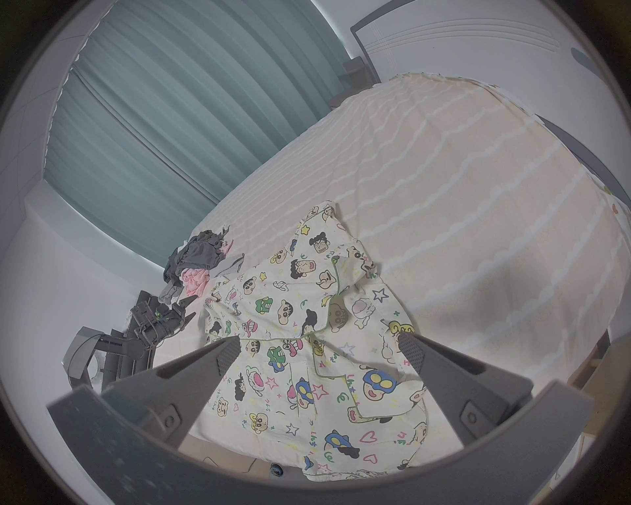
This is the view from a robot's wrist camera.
What is the direct line distance between the point at column 314, row 154 and the point at column 254, row 353? Answer in cm. -> 74.0 cm.
What is the direct line distance between the point at column 324, row 392 and the point at column 265, row 106? Answer in cm. -> 161.4 cm.
What is the direct line distance between the point at column 386, row 168 and the point at column 339, row 316? Answer in cm. -> 34.6 cm.
